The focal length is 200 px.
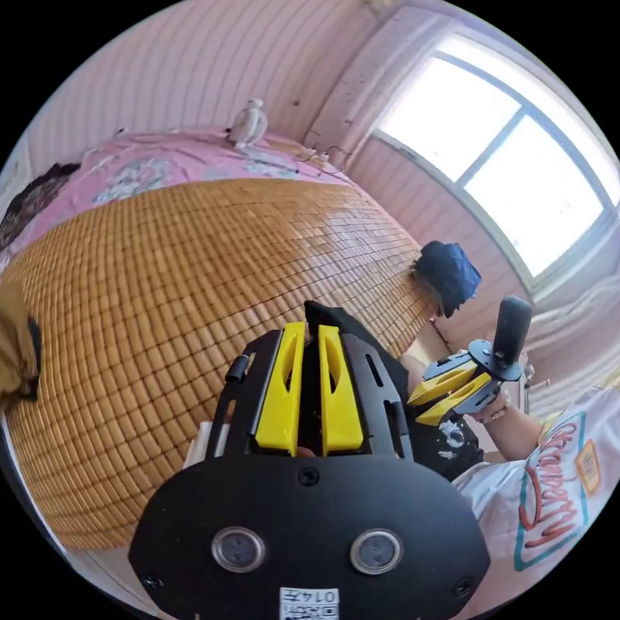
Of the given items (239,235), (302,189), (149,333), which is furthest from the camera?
(302,189)

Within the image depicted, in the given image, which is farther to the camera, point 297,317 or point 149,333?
point 297,317

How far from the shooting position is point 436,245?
0.640 m

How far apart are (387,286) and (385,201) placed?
123.6 cm

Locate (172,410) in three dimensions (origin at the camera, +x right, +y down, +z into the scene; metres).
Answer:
(-0.200, 0.141, 0.217)

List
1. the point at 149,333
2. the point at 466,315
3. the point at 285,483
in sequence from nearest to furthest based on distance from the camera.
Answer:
the point at 285,483 → the point at 149,333 → the point at 466,315

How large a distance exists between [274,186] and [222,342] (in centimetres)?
65.3

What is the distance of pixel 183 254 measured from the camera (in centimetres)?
36.5

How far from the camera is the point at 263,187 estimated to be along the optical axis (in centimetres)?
64.0

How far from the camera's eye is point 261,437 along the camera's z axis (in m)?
0.058

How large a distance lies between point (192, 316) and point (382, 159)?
178.4cm

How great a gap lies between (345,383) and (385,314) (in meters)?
0.477

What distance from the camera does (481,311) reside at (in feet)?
3.942

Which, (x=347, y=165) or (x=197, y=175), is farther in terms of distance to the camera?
(x=347, y=165)

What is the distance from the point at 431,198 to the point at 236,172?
1.357 m

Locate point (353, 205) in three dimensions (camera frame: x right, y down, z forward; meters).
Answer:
(0.212, -0.515, 0.876)

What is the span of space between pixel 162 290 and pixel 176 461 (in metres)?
0.288

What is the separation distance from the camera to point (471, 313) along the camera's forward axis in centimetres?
128.3

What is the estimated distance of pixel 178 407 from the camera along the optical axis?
22.4 centimetres

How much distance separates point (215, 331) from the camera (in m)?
0.310

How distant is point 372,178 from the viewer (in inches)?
55.39

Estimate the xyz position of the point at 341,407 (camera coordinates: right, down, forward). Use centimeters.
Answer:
(1.2, 3.7, 6.9)

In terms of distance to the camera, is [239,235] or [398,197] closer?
[239,235]
